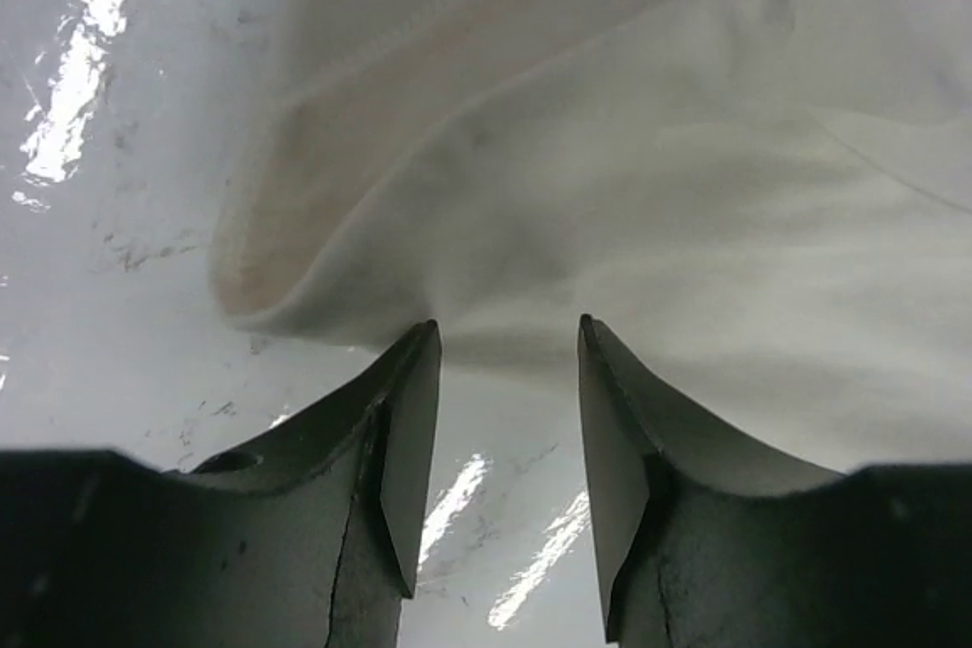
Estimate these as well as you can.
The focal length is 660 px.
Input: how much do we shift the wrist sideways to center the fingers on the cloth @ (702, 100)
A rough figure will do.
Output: To line the gripper up with the cloth @ (702, 100), it needs to move 4 centimetres to the right.
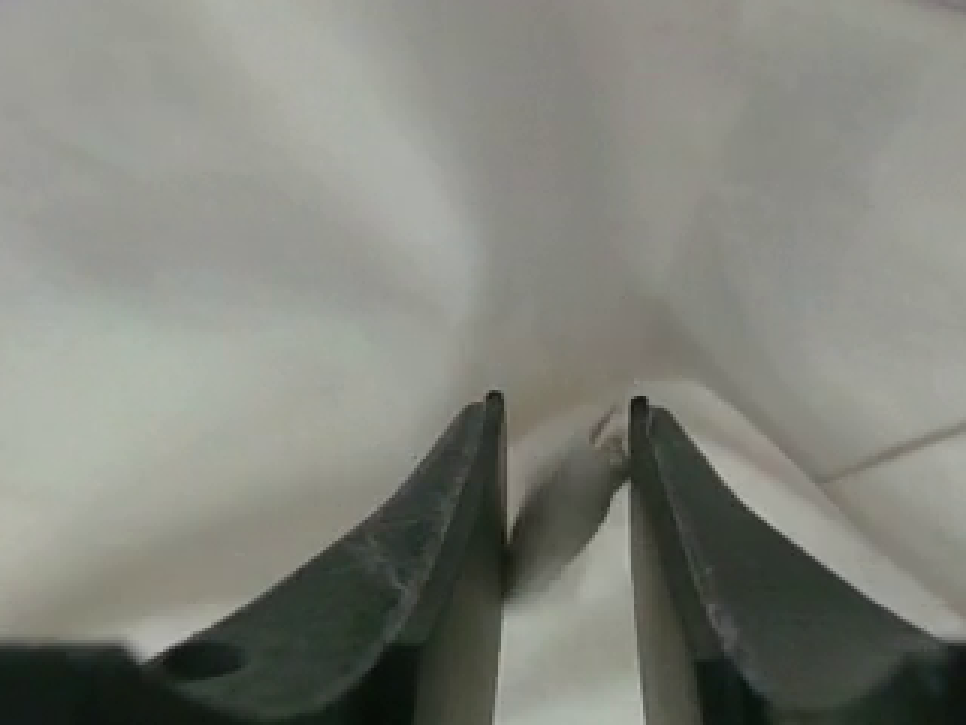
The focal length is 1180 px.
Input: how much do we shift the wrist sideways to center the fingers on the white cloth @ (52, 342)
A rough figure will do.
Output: To line the gripper up with the white cloth @ (52, 342), it needs to move 8 centimetres to the left.
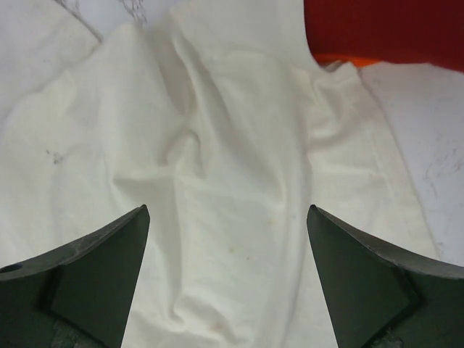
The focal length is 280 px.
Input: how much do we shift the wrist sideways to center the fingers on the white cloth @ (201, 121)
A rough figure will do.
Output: To line the gripper up with the white cloth @ (201, 121), it needs to move 3 centimetres to the left.
